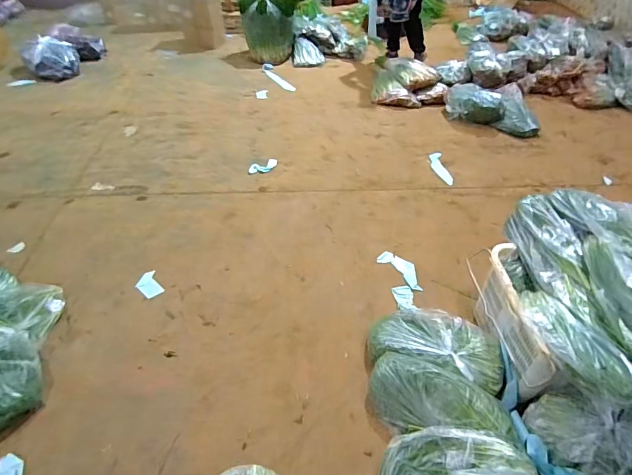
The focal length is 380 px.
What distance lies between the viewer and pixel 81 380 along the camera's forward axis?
1.50 meters

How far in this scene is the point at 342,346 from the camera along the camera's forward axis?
5.194ft

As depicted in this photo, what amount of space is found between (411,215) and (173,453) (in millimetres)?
1600

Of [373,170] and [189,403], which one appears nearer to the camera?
[189,403]

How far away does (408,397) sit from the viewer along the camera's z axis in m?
1.30

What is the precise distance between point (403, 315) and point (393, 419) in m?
0.38

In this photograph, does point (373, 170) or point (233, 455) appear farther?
point (373, 170)

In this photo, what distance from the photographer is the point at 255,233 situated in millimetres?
2133

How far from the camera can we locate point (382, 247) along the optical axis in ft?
6.56

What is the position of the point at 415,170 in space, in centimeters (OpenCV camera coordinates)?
(66.3, -44.8, 256.4)

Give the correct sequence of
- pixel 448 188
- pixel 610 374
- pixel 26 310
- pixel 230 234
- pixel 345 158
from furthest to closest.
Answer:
pixel 345 158
pixel 448 188
pixel 230 234
pixel 26 310
pixel 610 374

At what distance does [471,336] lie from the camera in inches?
54.68

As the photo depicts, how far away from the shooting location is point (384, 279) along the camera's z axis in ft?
6.00

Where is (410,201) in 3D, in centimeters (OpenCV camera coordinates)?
(54.6, -20.5, 221.6)

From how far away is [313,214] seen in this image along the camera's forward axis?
2216 millimetres

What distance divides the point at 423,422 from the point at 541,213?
34.08 inches

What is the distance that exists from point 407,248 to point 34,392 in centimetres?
172.5

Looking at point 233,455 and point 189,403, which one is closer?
point 233,455

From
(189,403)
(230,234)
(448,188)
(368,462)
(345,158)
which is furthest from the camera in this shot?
(345,158)

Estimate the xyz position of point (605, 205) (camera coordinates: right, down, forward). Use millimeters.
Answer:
(990, -109, 1312)

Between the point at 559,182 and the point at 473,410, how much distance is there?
1.85m

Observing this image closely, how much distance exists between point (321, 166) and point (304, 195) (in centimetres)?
35.9

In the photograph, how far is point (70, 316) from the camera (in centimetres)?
178.2
